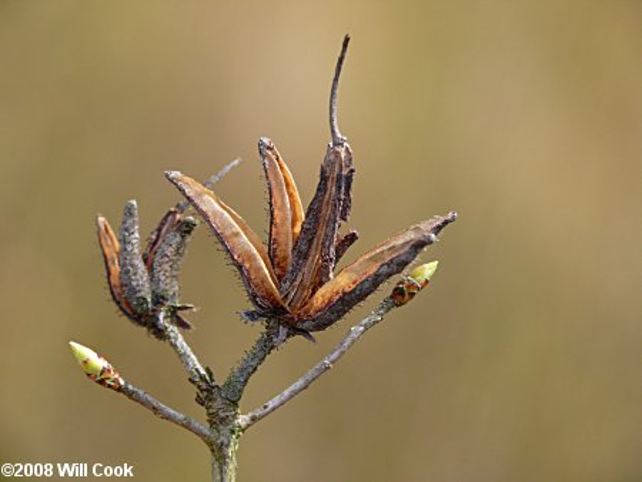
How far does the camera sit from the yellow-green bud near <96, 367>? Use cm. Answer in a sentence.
In this image, the depth of the yellow-green bud near <96, 367> is roughly 12.1cm.

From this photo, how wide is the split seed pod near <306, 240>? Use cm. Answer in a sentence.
Width-wise, the split seed pod near <306, 240> comes in at 2.9cm.

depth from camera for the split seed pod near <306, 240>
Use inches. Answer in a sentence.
The camera sees the split seed pod near <306, 240> at a depth of 4.9in.

